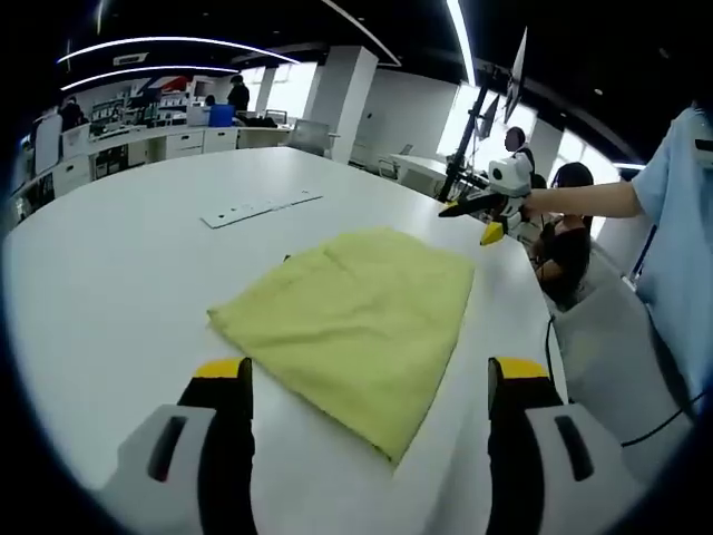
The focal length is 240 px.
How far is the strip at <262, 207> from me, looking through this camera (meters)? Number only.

0.397

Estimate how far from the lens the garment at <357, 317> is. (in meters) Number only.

0.240

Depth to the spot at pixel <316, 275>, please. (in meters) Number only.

0.273

